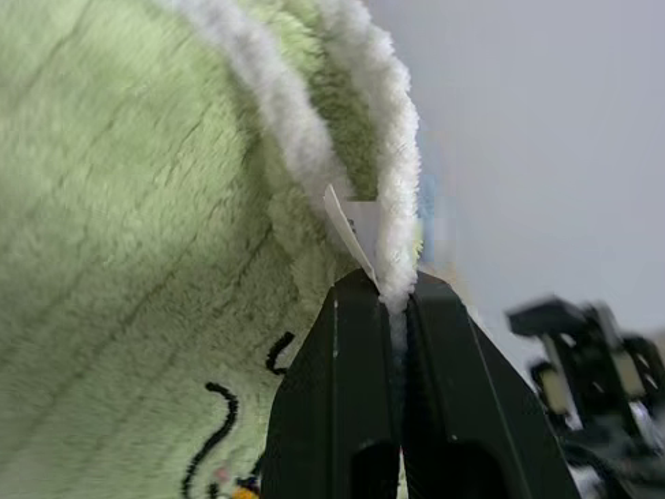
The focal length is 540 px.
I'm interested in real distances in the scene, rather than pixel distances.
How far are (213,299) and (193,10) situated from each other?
2.11 inches

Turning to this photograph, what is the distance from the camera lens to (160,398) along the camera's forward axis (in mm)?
107

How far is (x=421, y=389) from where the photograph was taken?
0.226 feet

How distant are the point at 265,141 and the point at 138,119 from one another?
0.024 metres

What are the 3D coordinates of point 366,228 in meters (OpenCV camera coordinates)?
(0.005, -0.003, 0.083)

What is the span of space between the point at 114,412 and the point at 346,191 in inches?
2.49

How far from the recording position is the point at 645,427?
0.264 meters

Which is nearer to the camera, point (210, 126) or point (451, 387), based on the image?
point (451, 387)

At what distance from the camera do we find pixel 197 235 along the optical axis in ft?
0.335

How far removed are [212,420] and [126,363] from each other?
0.021 m

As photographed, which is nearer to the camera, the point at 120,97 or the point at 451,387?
the point at 451,387

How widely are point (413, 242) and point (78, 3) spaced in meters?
0.068

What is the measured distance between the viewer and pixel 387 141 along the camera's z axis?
0.086 meters

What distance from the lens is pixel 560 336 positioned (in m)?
0.285

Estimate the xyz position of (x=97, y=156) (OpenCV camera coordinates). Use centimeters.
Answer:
(-4.2, -1.7, 9.6)

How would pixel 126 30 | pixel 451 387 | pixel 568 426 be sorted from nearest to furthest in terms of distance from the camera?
pixel 451 387 → pixel 126 30 → pixel 568 426

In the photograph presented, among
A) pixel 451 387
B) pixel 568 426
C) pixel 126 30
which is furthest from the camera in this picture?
pixel 568 426

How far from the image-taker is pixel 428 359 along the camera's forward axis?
0.069 meters

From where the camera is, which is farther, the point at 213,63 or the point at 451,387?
the point at 213,63

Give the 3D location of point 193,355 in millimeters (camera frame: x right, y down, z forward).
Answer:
(-28, 21, 107)

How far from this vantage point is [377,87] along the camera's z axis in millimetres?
92

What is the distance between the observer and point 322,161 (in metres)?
0.093

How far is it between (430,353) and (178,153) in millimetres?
59
